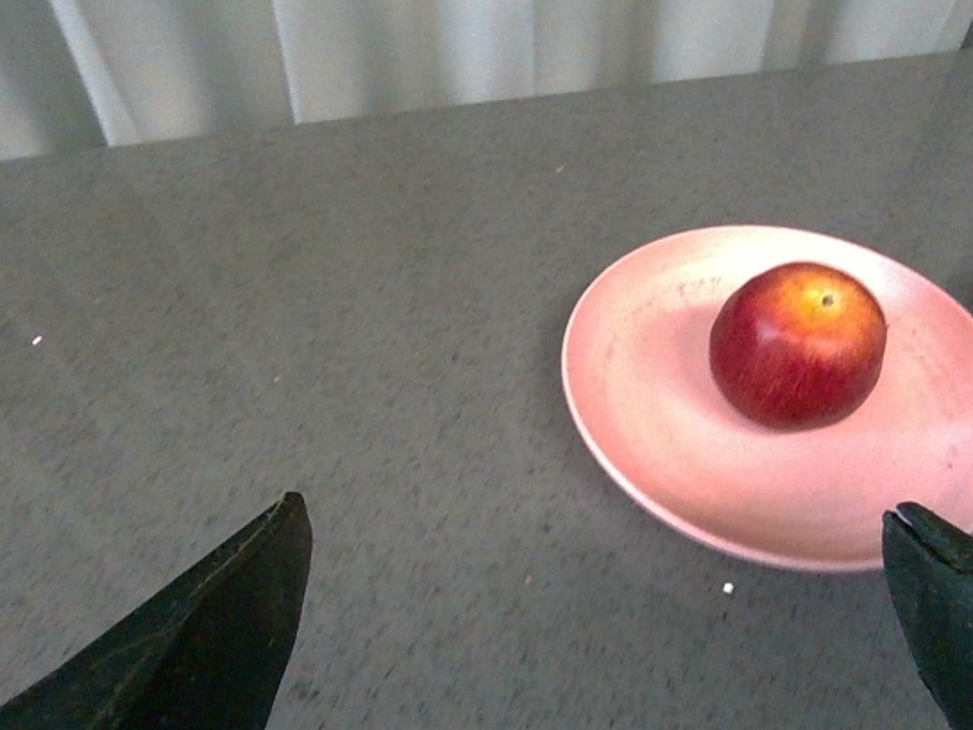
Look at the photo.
Query: Not the length, the width: how wide is the apple?
(A) 28 millimeters
(B) 47 millimeters
(C) 17 millimeters
(D) 77 millimeters
Result: (D) 77 millimeters
